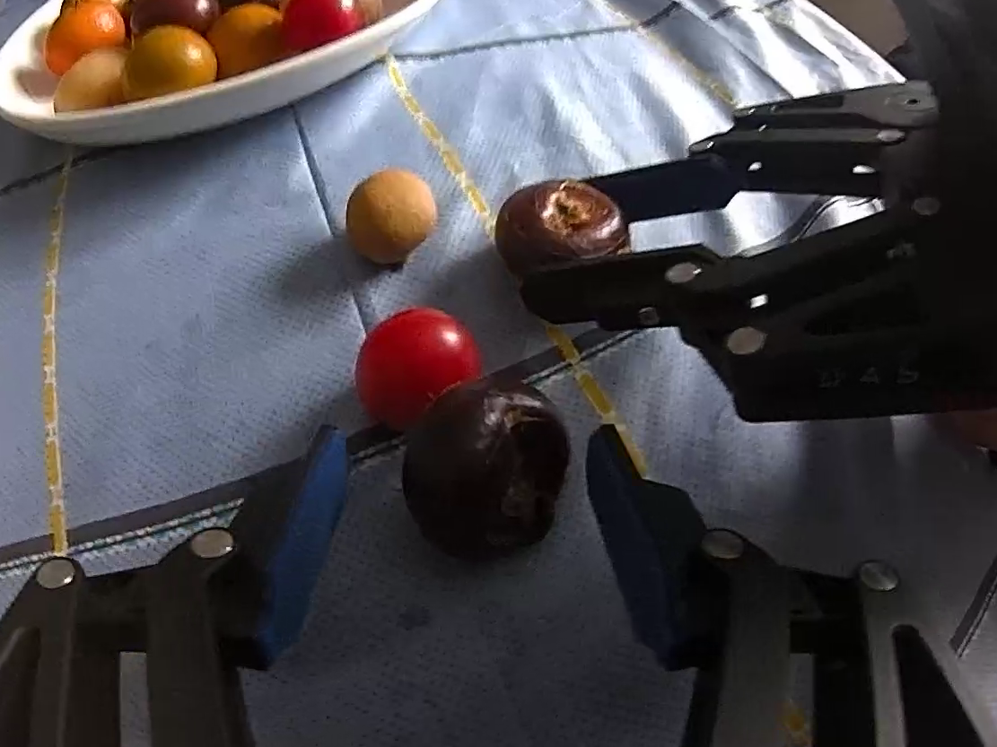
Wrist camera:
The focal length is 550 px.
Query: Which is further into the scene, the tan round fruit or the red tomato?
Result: the tan round fruit
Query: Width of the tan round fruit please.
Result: 2.6 centimetres
